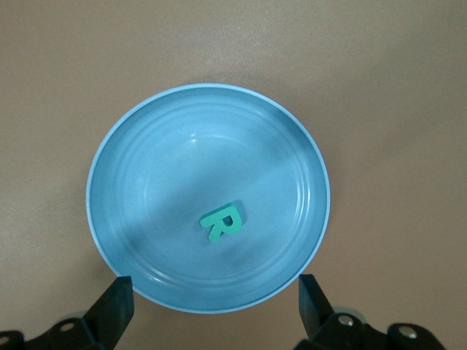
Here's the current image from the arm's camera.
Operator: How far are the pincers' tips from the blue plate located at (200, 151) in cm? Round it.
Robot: 11 cm
